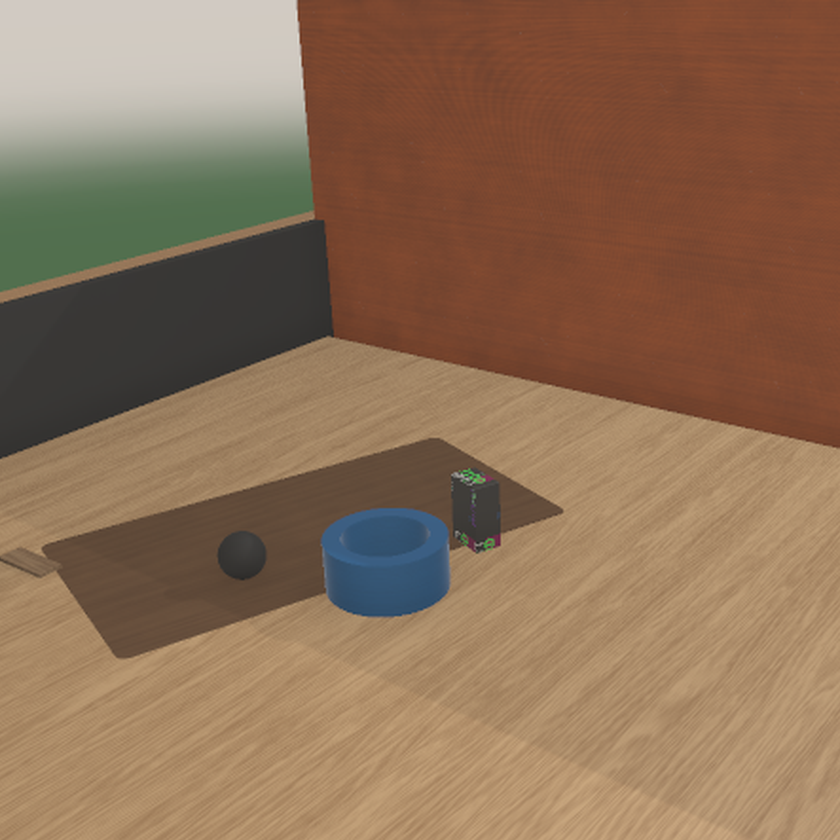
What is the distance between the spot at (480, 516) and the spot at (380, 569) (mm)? 136
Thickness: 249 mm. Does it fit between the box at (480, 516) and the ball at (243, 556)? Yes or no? no
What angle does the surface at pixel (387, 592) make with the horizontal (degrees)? 90
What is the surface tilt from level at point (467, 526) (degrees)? 90
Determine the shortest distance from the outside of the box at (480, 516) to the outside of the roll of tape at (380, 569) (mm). 38
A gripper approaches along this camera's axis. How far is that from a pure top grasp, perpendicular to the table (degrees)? 68
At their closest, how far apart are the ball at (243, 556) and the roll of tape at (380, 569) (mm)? 56
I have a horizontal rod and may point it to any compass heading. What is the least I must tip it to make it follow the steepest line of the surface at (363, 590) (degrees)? 90
